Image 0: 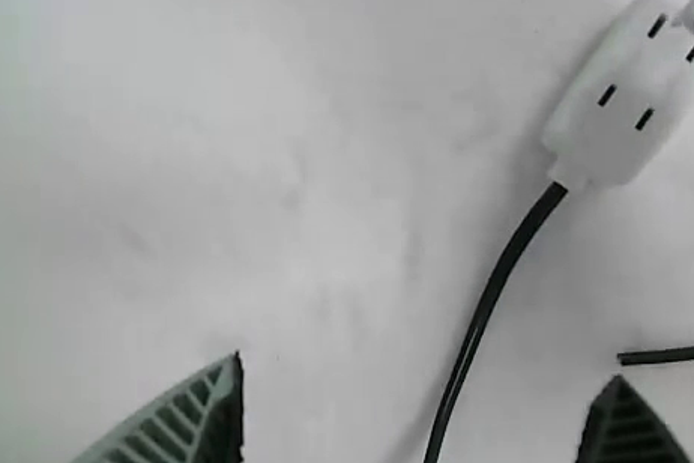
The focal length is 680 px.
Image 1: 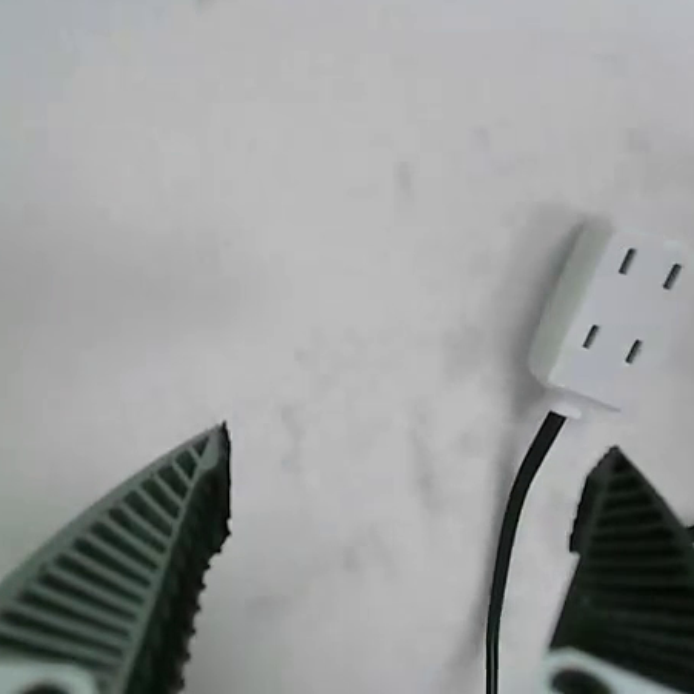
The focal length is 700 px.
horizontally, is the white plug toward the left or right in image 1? Right.
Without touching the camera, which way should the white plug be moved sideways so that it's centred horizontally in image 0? Left.
